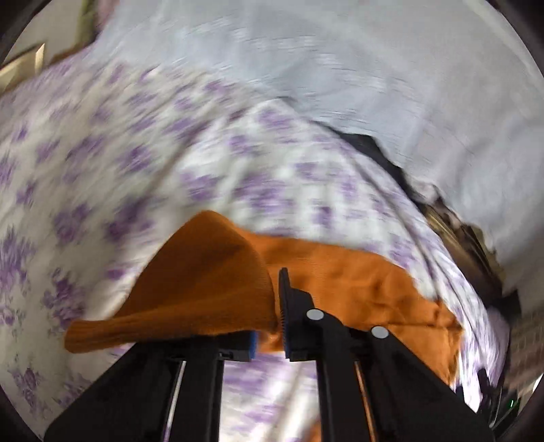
> please estimate depth for the surface at <444, 199>
Roughly is fine.
About 0.42 meters.
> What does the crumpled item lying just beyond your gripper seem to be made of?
Soft fabric
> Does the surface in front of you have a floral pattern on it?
Yes, it has a floral pattern.
> If you measured from the camera, how much farther would the surface at <235, 90> be than the surface at <295, 201>? Roughly is fine.
About 0.11 meters.
> Between the surface at <198, 221> and the orange knitted garment at pixel <204, 279>, which is nearer the lens?
The orange knitted garment at pixel <204, 279>.
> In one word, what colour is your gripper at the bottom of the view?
Black
